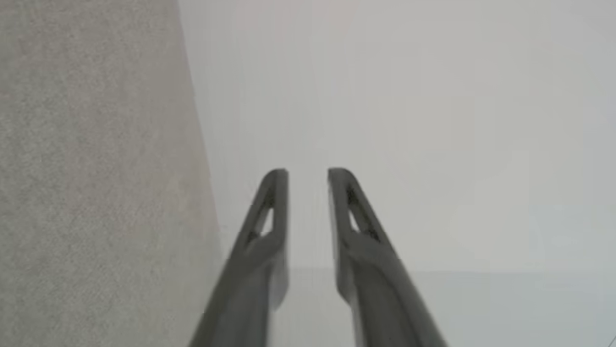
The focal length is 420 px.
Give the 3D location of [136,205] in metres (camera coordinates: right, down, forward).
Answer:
(-0.112, 0.021, 0.279)

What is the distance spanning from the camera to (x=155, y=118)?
0.30 meters

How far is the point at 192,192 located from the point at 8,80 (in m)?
0.23

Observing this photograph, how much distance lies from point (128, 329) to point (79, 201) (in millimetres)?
104

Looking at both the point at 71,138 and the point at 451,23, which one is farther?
the point at 451,23

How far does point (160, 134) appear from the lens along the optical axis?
316mm

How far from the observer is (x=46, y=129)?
18.8 cm

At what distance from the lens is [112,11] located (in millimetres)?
237

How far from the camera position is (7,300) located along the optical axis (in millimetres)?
178

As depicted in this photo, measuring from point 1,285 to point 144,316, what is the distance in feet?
0.45

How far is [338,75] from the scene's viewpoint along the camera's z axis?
0.51m

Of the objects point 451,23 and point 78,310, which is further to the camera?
point 451,23

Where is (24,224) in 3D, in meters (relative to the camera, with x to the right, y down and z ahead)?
(-0.122, 0.022, 0.182)

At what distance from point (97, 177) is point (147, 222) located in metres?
0.07

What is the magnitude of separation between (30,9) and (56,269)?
0.12 meters

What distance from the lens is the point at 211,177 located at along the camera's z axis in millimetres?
454

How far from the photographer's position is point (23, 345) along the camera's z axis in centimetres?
19.0

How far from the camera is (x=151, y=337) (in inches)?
12.30

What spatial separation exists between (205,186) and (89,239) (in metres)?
0.21

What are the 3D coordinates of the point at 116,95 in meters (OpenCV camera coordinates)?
(-0.114, -0.047, 0.245)
